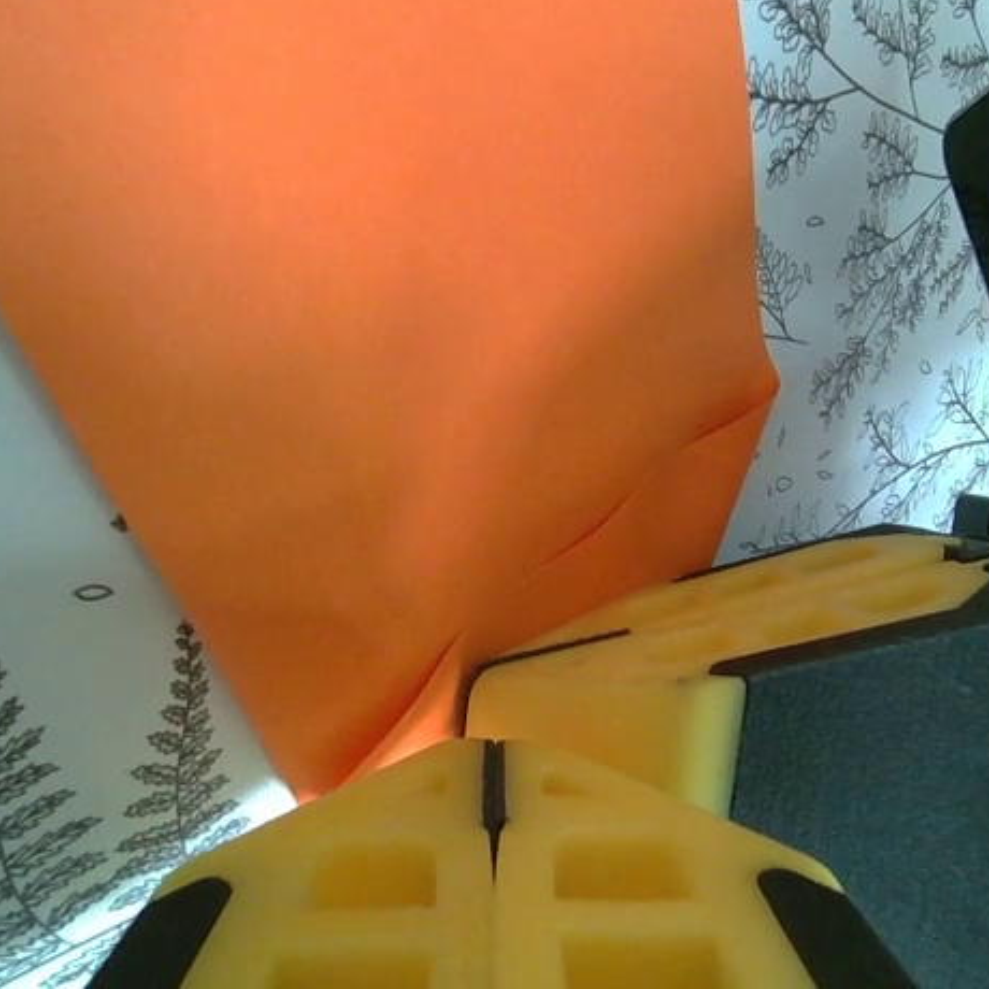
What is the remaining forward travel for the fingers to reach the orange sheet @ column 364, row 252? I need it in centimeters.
I'd say 1.6 centimeters.
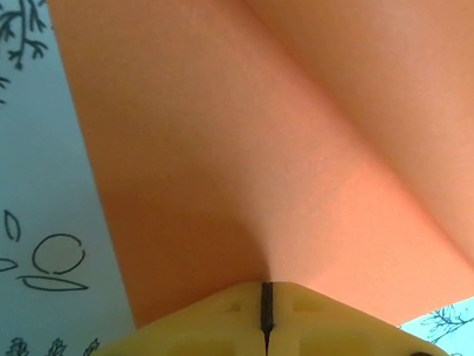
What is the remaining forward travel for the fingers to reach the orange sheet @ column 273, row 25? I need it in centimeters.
I'd say 0.5 centimeters.
